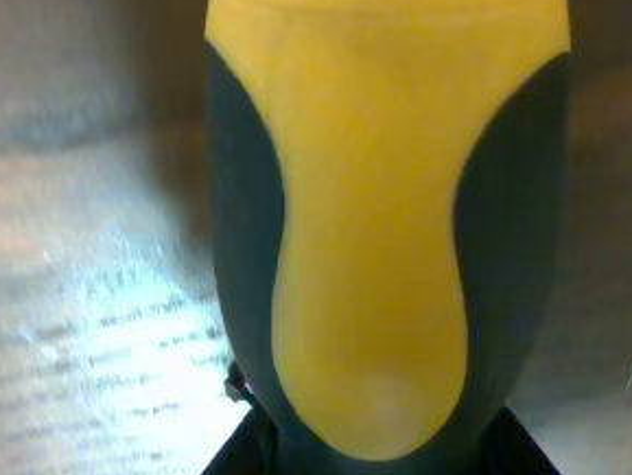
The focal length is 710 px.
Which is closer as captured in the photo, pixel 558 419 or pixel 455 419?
pixel 455 419

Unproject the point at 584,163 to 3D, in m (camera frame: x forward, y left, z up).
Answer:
(0.076, -0.030, 0.008)

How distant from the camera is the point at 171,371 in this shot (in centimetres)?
9.5

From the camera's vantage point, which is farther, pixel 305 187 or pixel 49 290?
pixel 49 290

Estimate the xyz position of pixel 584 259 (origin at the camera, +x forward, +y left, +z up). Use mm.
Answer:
(82, -32, -3)

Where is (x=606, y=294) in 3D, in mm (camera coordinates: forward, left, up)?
(84, -36, -7)

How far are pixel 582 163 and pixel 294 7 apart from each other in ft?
0.125

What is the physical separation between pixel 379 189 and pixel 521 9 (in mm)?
19

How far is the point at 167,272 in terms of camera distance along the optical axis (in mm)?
88

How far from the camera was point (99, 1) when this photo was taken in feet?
0.238

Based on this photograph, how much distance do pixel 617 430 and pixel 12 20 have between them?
89mm

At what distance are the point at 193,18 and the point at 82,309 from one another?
0.040 metres

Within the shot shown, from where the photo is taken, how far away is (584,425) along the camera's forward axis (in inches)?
3.72

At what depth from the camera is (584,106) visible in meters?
0.073

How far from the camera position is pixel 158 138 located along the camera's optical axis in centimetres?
7.9

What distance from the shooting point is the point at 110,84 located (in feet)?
0.252

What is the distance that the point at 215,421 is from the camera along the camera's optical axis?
99 mm

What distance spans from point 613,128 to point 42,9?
0.200ft

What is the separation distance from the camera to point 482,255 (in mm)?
63
